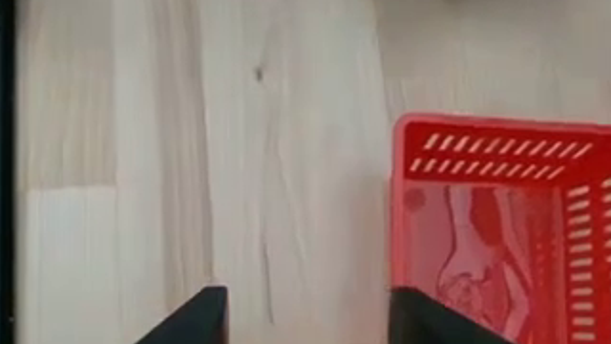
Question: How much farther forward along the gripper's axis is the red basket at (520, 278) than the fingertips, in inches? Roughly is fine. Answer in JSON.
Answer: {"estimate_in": 7}

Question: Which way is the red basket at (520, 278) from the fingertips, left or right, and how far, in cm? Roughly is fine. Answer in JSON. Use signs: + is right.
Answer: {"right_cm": 12}

